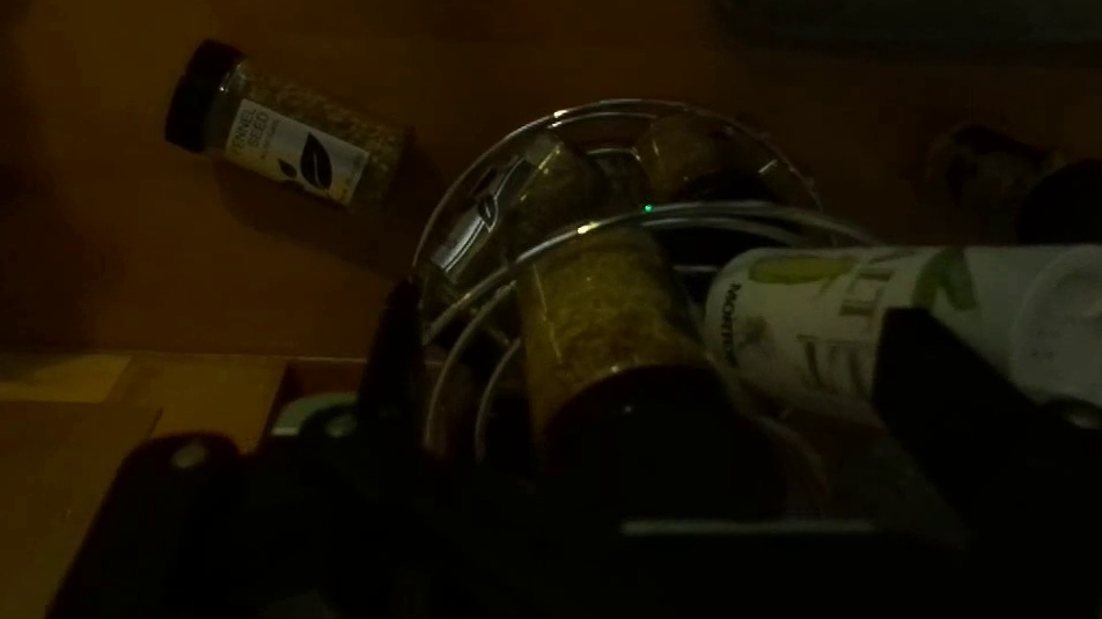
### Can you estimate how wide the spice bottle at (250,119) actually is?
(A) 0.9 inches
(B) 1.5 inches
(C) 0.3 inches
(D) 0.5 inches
B

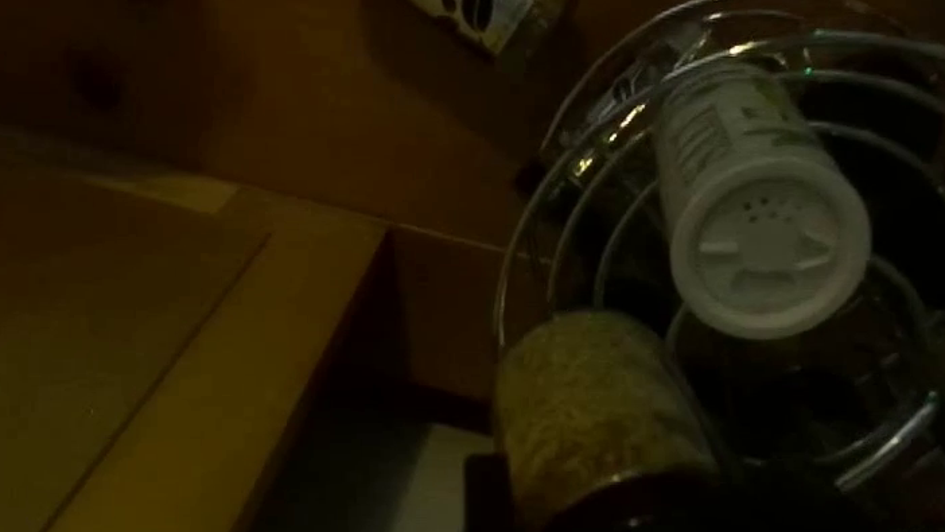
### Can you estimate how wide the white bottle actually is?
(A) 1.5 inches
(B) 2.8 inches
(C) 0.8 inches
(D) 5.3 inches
A

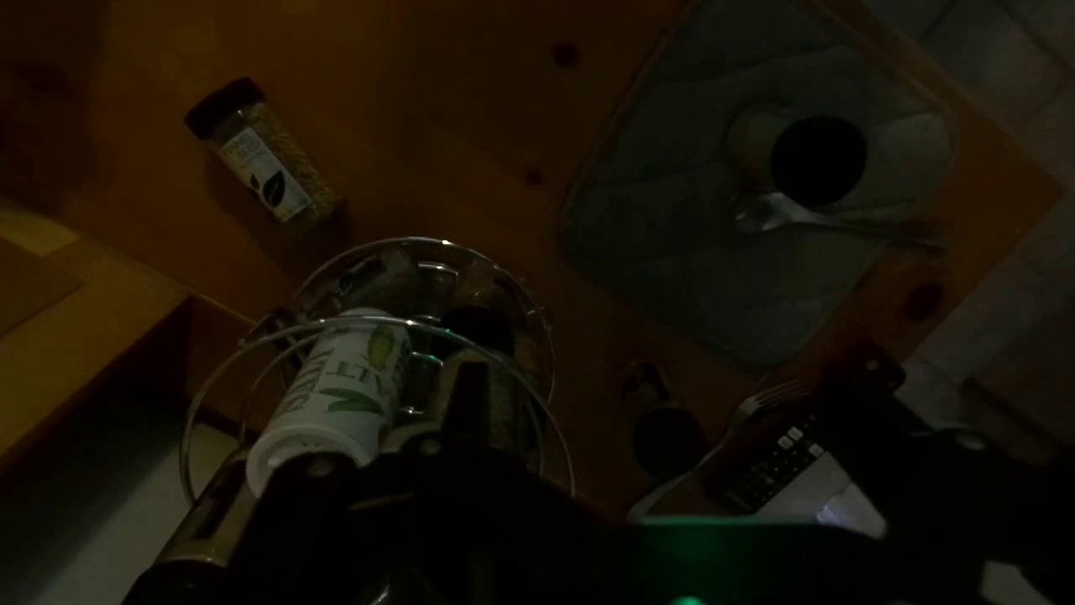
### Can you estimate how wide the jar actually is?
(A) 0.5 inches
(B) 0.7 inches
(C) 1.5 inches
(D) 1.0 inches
C

